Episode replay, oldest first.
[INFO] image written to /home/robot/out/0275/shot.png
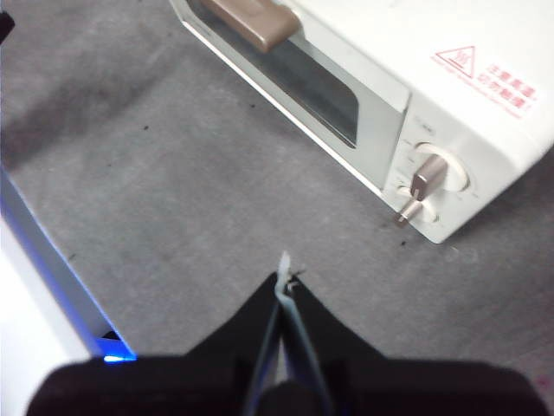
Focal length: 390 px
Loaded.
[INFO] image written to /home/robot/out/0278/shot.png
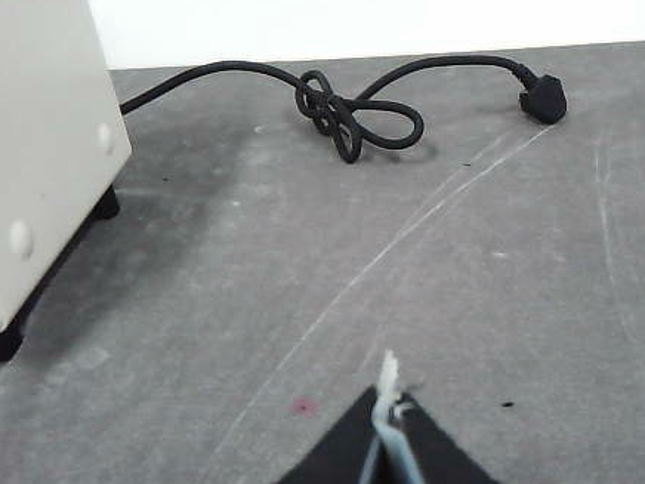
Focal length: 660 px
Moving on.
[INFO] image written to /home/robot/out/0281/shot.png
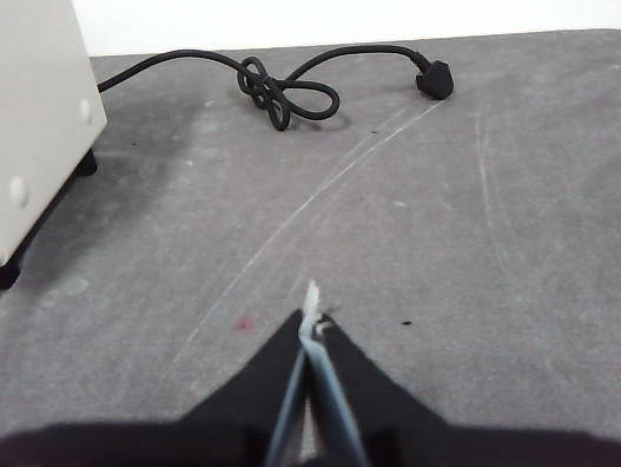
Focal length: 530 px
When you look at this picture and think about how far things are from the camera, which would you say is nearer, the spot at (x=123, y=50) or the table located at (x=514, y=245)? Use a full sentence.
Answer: From the camera's viewpoint, the closer of the spot at (x=123, y=50) and the table located at (x=514, y=245) is the table located at (x=514, y=245).
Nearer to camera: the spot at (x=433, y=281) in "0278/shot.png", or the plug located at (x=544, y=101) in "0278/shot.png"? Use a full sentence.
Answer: Of the spot at (x=433, y=281) in "0278/shot.png" and the plug located at (x=544, y=101) in "0278/shot.png", the shallower in depth is the spot at (x=433, y=281) in "0278/shot.png".
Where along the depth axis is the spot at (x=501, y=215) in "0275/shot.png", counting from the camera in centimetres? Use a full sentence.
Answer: The spot at (x=501, y=215) in "0275/shot.png" lies at roughly 36.1 cm from the camera.
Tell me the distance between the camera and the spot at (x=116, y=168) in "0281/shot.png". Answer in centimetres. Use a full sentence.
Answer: Looking through the camera, the spot at (x=116, y=168) in "0281/shot.png" is about 45.1 cm away.
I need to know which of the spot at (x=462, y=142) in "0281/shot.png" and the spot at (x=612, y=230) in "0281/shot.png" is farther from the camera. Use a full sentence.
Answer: Of the pair the spot at (x=462, y=142) in "0281/shot.png" and the spot at (x=612, y=230) in "0281/shot.png", the one farther out is the spot at (x=462, y=142) in "0281/shot.png".
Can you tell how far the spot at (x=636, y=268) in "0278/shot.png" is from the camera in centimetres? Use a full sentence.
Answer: From where the picture was taken, the spot at (x=636, y=268) in "0278/shot.png" is about 34.5 cm away.
